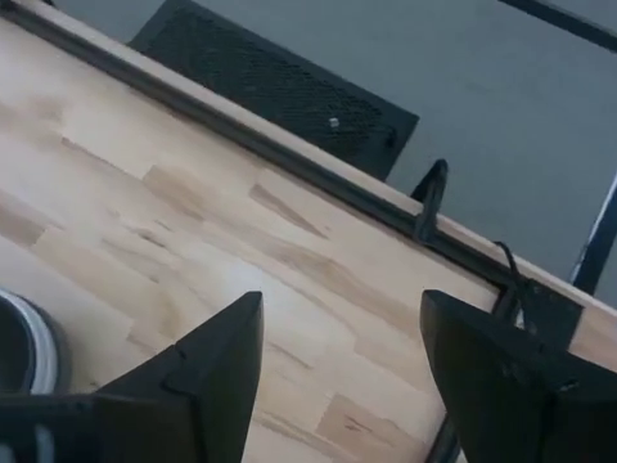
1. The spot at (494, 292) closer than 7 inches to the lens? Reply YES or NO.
NO
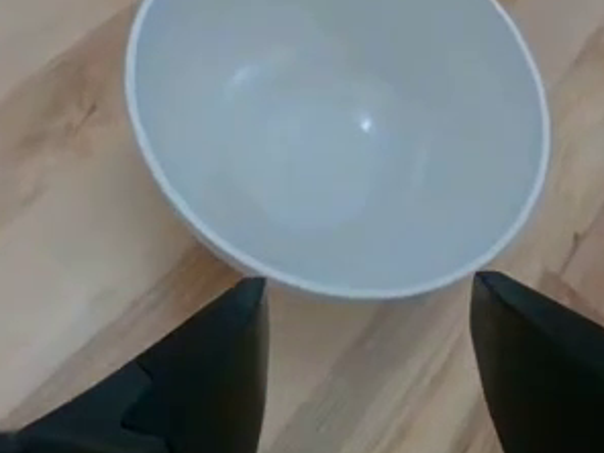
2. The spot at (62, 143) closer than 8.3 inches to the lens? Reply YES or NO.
NO
